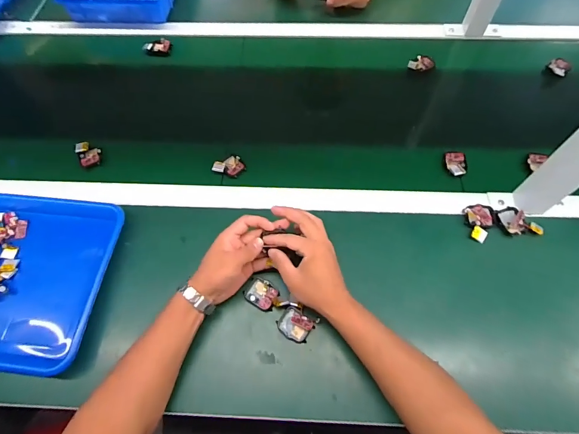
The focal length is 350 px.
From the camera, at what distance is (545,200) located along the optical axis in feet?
1.69

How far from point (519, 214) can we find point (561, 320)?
158mm

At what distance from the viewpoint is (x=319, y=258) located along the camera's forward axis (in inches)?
16.81

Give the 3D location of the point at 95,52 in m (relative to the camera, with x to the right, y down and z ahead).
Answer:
(-0.617, -0.522, 1.107)

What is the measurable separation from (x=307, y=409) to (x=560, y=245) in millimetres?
424

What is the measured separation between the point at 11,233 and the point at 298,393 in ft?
1.64

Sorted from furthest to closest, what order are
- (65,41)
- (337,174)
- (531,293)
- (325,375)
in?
(65,41) → (337,174) → (531,293) → (325,375)

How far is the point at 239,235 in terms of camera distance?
47.7 cm

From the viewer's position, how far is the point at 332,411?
440mm

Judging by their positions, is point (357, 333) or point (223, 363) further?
point (223, 363)

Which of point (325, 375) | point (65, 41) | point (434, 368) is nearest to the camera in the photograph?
point (434, 368)

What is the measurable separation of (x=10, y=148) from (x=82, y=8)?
357mm

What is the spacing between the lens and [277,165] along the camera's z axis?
616 mm

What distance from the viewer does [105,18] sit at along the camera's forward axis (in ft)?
2.58

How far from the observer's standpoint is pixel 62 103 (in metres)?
1.23

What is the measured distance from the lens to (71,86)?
3.856 feet

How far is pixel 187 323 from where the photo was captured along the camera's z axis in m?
0.45

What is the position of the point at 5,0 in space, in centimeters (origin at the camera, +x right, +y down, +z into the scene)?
(-64.4, -49.0, 79.0)

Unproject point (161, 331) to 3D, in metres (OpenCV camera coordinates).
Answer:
(-0.159, 0.142, 0.432)

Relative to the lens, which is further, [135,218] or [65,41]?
[65,41]

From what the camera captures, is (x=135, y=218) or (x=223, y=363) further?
(x=135, y=218)

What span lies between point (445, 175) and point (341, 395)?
38.3 cm

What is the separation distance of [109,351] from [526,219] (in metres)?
0.65
